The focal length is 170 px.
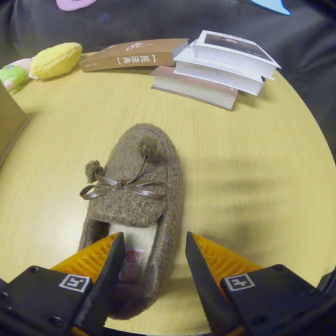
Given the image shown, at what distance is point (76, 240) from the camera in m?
0.182

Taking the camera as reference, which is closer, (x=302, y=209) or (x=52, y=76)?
(x=302, y=209)

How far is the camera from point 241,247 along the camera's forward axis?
0.183 metres

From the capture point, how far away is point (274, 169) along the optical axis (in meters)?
0.237

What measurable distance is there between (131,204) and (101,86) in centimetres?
33.2

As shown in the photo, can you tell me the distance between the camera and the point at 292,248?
17.5 centimetres

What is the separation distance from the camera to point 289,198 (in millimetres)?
214

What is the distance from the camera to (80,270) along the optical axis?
0.080 meters

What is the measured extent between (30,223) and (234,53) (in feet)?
1.562

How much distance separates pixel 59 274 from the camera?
0.064m

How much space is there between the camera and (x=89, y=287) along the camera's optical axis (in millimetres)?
62

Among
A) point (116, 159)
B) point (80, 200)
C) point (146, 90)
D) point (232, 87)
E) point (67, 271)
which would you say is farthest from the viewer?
point (146, 90)

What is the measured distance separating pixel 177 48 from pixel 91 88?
0.223 metres

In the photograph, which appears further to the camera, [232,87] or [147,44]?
[147,44]

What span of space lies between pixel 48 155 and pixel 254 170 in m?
0.336

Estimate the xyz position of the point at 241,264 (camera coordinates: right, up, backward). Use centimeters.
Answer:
(5.0, -7.2, -8.9)

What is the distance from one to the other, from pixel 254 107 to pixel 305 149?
0.140m

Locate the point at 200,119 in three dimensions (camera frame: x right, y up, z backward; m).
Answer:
(0.056, 0.093, -0.279)

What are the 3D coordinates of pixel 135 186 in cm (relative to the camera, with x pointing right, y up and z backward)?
(-2.9, -1.9, -15.3)

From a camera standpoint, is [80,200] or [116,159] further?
[80,200]

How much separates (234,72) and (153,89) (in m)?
0.165

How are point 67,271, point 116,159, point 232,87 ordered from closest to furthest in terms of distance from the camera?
point 67,271 < point 116,159 < point 232,87

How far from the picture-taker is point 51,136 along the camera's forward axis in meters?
0.269
